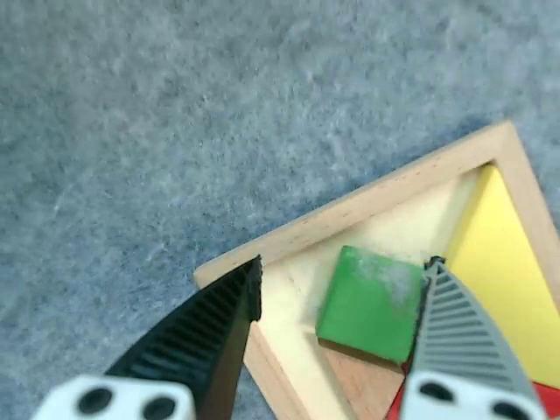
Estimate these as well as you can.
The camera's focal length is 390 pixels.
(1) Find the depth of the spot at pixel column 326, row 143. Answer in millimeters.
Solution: 142 millimeters
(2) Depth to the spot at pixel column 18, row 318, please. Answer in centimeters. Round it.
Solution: 16 centimeters
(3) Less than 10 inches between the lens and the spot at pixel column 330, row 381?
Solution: yes
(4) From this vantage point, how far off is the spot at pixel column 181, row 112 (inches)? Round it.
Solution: 6 inches
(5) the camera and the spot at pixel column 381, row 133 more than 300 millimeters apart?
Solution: no
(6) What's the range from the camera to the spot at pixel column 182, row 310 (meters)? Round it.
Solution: 0.10 meters
